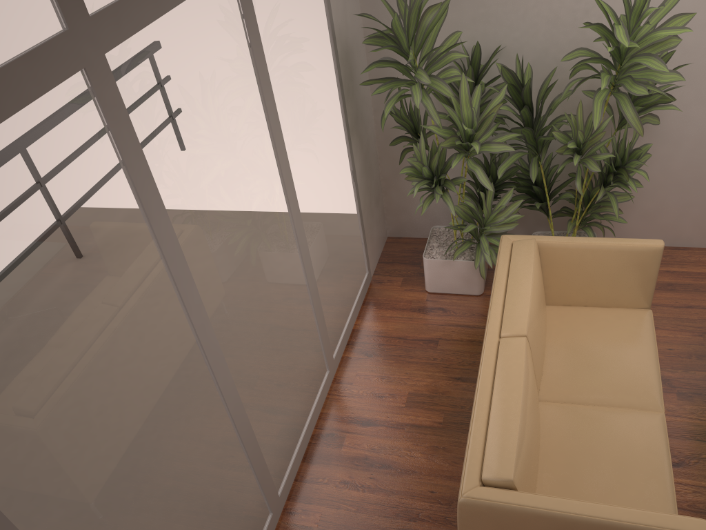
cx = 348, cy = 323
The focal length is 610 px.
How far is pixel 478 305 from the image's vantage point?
14.1 ft

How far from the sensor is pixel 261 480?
9.78ft

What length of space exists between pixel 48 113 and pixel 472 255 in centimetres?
315

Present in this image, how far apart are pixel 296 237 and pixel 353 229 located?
3.34ft

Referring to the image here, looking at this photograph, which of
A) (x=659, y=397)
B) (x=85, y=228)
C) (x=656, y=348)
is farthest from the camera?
(x=656, y=348)

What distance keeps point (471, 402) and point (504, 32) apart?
2.31 meters

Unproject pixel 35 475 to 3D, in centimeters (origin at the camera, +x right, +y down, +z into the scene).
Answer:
(-83, 40, 161)

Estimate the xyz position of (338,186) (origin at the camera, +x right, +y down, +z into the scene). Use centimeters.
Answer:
(-6, -85, 378)

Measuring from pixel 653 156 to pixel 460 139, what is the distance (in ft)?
5.00

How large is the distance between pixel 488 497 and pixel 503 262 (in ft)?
4.83

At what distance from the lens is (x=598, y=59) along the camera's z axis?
10.1 feet

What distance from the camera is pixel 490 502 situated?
2.28 metres

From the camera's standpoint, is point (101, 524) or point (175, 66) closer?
point (101, 524)

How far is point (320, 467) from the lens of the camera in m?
3.47

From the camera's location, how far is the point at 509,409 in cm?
254

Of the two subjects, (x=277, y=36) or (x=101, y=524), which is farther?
(x=277, y=36)

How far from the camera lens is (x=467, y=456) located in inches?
96.2

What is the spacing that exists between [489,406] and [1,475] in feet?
6.05

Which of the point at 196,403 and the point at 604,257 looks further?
the point at 604,257

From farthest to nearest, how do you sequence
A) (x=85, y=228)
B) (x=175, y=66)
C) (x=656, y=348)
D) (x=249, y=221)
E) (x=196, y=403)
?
(x=656, y=348)
(x=249, y=221)
(x=196, y=403)
(x=175, y=66)
(x=85, y=228)

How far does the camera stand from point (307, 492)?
11.0 ft

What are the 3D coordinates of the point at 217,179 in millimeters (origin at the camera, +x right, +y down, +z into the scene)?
(-512, -564, 2381)

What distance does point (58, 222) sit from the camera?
1.62m
